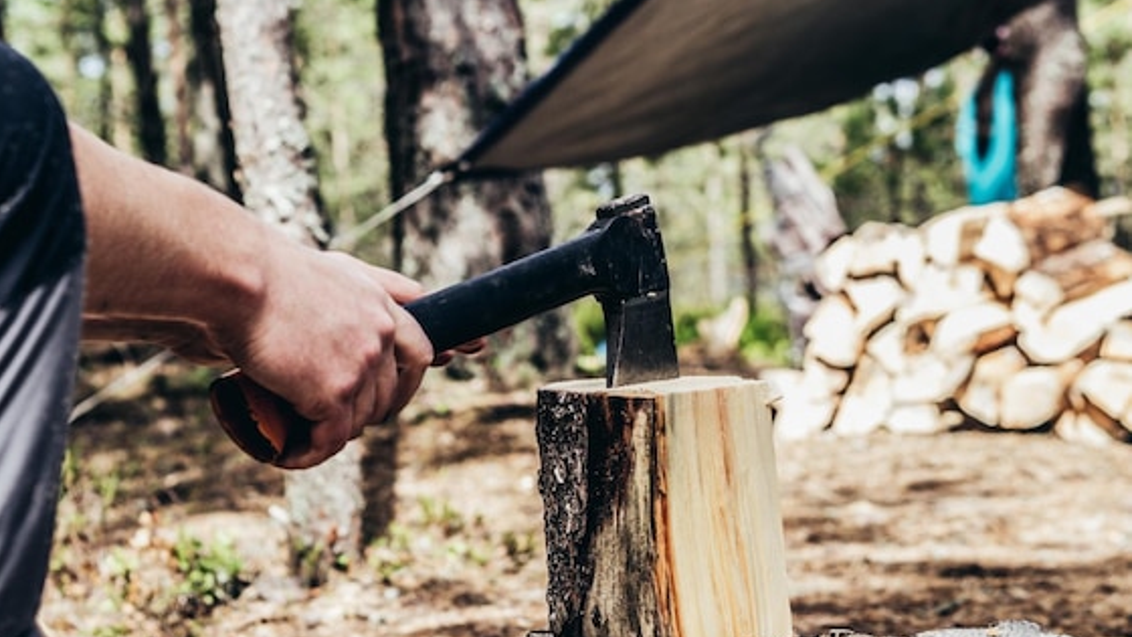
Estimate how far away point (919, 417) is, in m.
6.504
